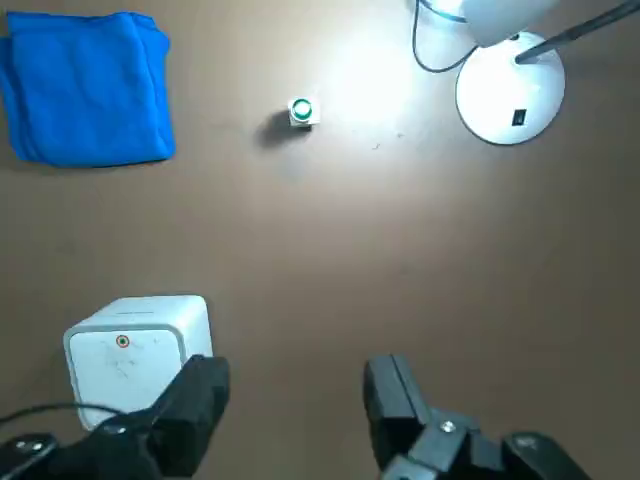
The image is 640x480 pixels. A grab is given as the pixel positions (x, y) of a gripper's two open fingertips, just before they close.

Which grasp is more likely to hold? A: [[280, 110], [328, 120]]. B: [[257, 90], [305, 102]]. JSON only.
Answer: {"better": "A", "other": "finger_hits_object"}

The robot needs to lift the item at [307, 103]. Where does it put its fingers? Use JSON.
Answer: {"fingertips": [[302, 92], [306, 132]]}

